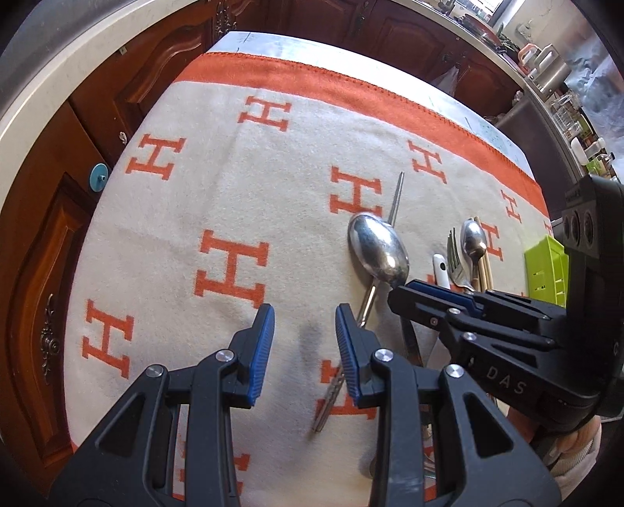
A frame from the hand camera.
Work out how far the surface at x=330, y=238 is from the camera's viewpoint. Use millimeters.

173mm

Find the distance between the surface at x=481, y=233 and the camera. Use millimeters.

199mm

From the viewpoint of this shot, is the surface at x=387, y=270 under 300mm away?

yep

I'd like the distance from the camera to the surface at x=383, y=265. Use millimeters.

161mm

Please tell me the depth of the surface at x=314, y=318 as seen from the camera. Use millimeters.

152mm

